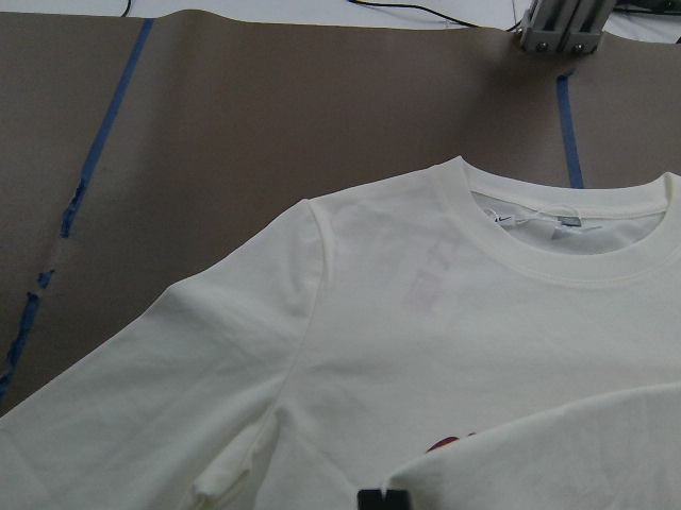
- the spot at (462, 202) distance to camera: 38.3cm
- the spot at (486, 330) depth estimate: 33.3cm
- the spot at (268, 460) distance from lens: 29.5cm
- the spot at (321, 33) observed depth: 48.4cm
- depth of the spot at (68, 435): 30.6cm
